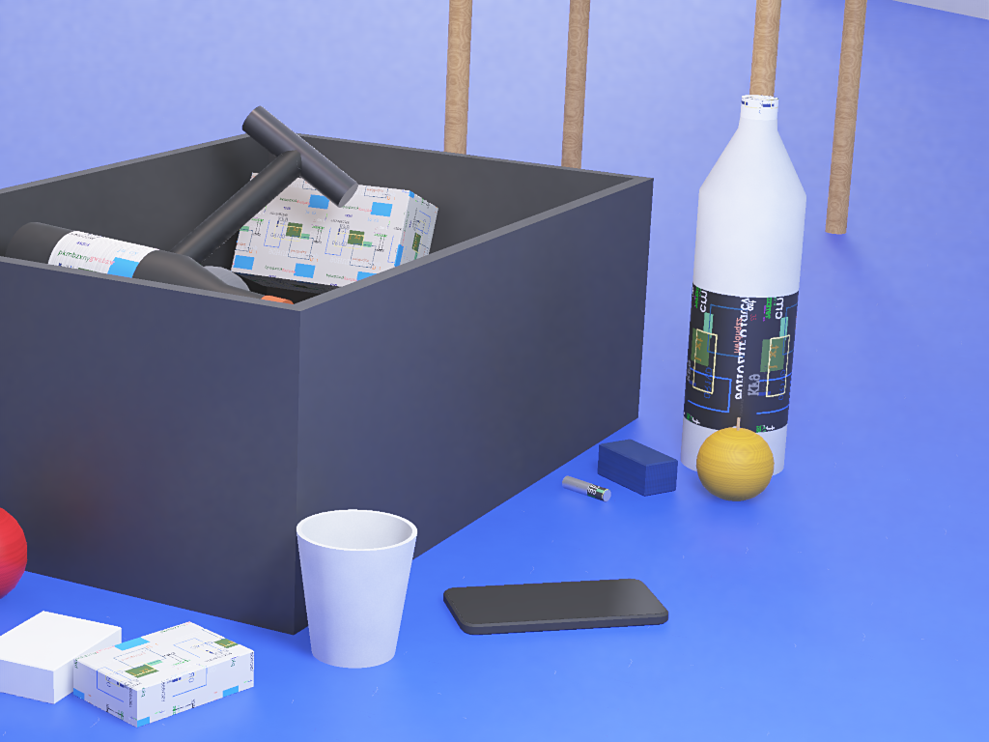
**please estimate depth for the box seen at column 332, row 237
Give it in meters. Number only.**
1.90

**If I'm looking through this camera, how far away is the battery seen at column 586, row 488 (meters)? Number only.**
1.70

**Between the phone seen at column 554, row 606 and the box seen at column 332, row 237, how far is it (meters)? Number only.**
0.56

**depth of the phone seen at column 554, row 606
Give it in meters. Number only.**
1.45

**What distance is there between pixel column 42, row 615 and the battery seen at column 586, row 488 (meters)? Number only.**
0.50

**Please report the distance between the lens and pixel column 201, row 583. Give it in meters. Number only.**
1.42

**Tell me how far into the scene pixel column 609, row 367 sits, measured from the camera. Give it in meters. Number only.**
1.84

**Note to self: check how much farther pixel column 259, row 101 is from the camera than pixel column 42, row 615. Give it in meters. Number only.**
2.33

